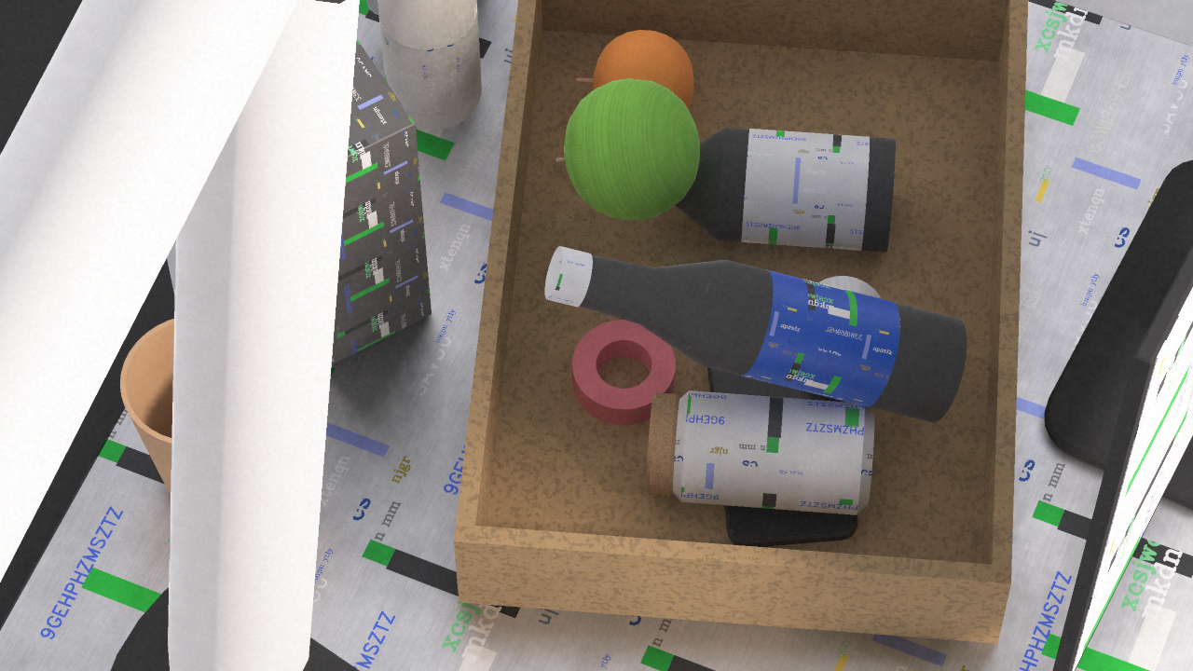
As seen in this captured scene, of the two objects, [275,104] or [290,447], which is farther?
[290,447]

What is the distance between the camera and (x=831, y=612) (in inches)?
75.71

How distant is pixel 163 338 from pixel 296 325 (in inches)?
18.44

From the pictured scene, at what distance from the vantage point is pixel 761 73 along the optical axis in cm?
212.8

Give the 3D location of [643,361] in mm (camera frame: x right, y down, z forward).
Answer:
(27, 15, 2023)

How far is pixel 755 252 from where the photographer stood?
2.064 metres

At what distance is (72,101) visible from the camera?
4.033 ft

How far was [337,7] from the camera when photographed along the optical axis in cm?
133.5

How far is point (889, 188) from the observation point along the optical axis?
6.597 ft

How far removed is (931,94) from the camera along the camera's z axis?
6.955 ft

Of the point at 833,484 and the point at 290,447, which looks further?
the point at 833,484

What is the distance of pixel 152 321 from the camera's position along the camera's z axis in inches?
117.76

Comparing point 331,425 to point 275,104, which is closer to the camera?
point 275,104

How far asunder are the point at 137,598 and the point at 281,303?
53.8 cm

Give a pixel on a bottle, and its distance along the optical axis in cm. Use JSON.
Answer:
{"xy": [794, 188], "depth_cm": 201.3}

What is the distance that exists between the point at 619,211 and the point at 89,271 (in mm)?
790

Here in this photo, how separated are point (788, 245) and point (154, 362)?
38.7cm

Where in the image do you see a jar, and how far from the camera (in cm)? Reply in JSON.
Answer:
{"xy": [761, 452], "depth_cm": 192.8}

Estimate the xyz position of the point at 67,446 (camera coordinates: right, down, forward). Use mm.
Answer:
(-186, 39, 1232)
